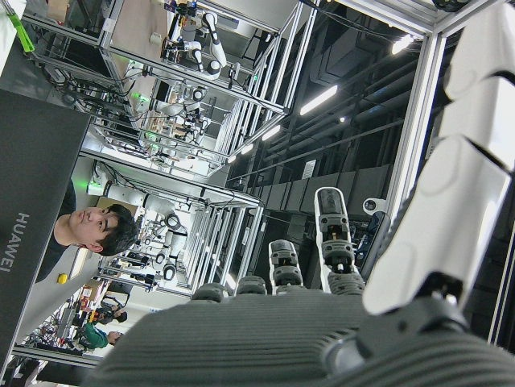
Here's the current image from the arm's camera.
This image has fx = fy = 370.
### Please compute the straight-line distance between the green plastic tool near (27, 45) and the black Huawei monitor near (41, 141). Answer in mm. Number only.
624

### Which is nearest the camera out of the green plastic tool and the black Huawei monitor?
black Huawei monitor

